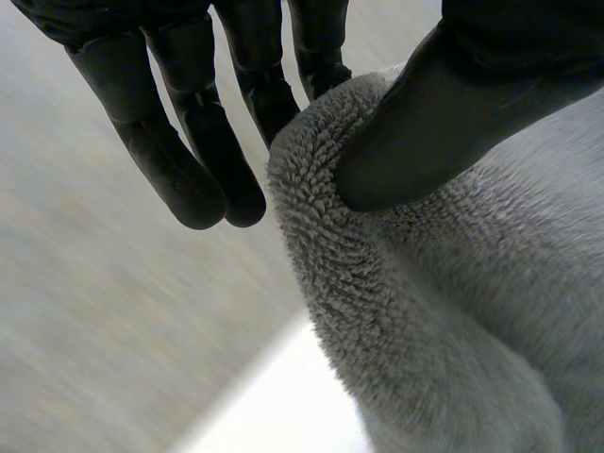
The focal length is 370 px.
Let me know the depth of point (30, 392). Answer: 21.6 inches
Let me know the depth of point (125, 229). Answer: 23.6 inches
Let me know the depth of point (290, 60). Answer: 27.9 inches
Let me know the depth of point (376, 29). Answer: 31.1 inches
